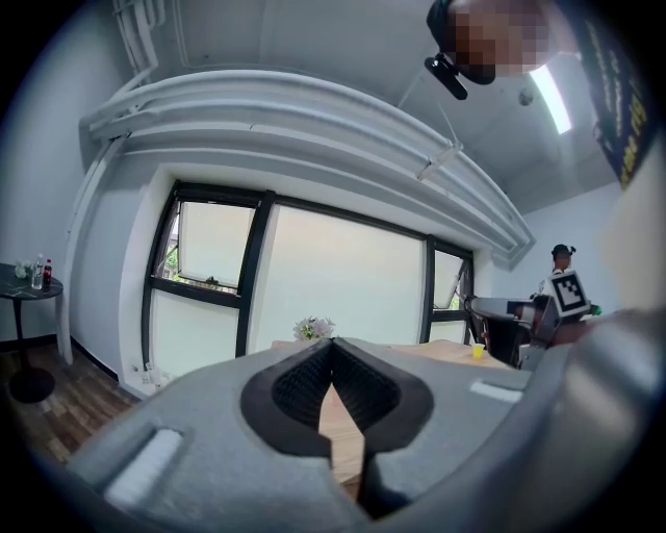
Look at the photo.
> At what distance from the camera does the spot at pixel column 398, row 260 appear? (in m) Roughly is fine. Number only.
1.5
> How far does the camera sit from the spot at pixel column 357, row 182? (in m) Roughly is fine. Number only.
1.1
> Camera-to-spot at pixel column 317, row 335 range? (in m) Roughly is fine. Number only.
0.7
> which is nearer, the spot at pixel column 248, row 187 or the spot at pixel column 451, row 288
spot at pixel column 248, row 187
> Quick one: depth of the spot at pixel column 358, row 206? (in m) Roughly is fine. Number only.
1.3
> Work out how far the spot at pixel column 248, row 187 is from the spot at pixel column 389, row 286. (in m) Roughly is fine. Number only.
1.5
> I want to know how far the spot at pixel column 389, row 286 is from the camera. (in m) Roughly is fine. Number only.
1.5
